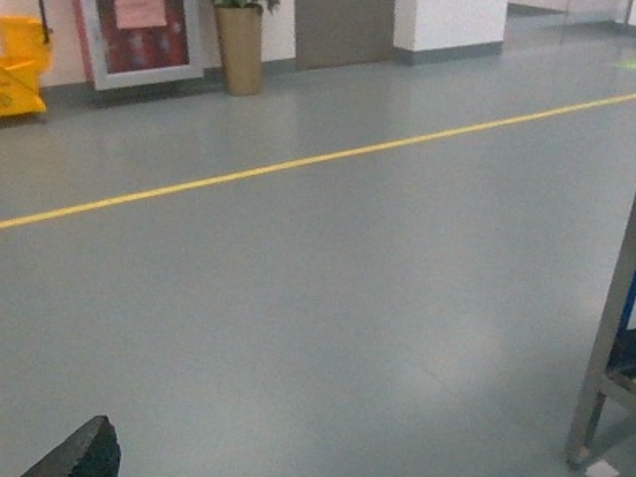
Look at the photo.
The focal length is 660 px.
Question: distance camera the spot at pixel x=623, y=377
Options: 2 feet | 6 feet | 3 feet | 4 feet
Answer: 4 feet

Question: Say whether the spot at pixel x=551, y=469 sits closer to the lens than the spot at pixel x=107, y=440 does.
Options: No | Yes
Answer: No

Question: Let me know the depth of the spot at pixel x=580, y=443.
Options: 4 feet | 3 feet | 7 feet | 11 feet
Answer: 4 feet

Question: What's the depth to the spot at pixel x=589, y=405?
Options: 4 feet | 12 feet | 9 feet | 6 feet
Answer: 4 feet

